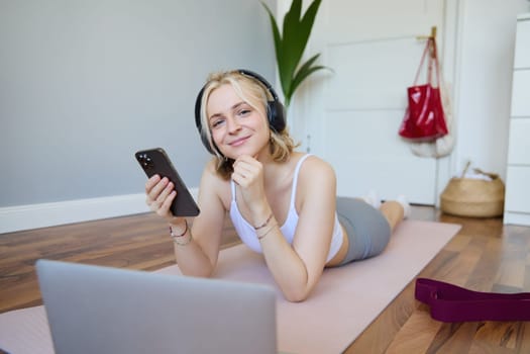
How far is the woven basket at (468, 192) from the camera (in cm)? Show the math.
Endpoints: (440, 195), (504, 195)
True span ≈ 38.4 cm
Span in pixels = 504 - 440 = 64 px
Focal length ≈ 420 px
Distance from the camera = focal length × true span / span in pixels = 420 × 38.4 / 64 = 252.0 cm
